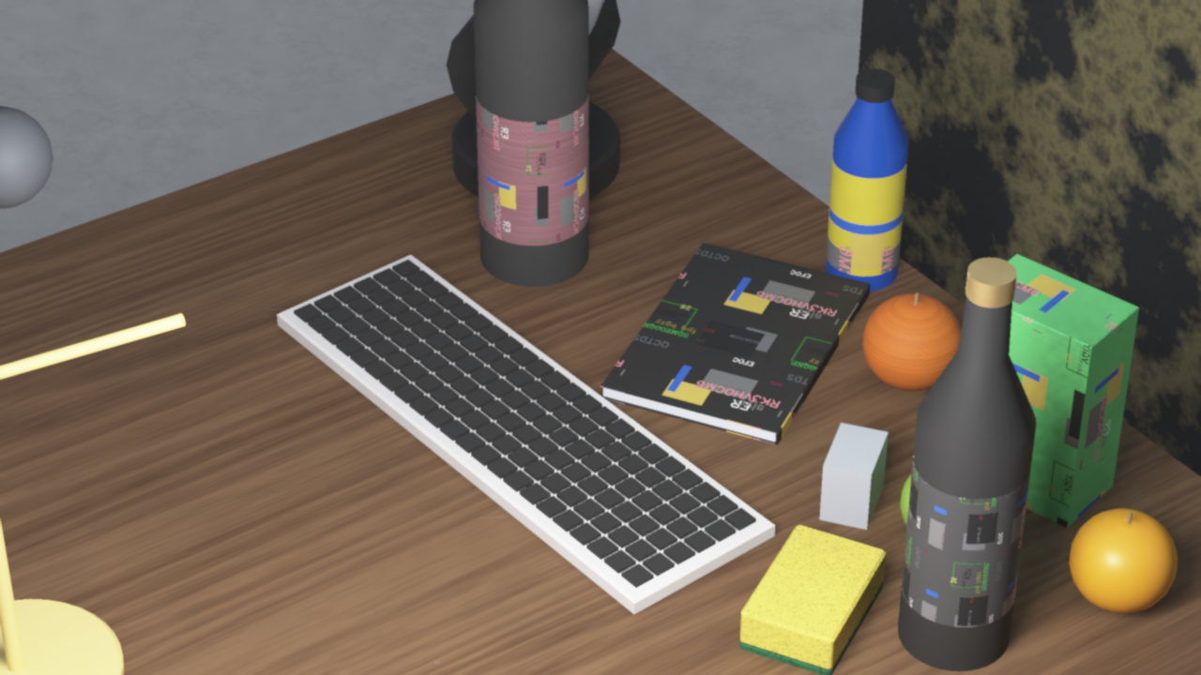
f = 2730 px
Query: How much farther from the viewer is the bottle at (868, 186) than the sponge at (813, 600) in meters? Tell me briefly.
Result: by 0.29 metres
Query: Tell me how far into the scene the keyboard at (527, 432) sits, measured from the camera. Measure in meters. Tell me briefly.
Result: 2.01 metres.
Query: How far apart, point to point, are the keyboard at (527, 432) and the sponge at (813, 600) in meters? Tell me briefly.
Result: Roughly 0.28 metres in a straight line.
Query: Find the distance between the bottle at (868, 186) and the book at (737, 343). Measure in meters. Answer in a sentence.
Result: They're about 0.16 metres apart.
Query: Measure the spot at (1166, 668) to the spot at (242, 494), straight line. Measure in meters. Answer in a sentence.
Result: It comes to 0.66 metres.
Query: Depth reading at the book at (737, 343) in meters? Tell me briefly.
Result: Roughly 2.11 metres.
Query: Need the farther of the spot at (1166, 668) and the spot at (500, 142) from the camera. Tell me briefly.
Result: Farther: the spot at (500, 142)
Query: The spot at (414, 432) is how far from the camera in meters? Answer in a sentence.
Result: The camera is 2.03 metres from the spot at (414, 432).
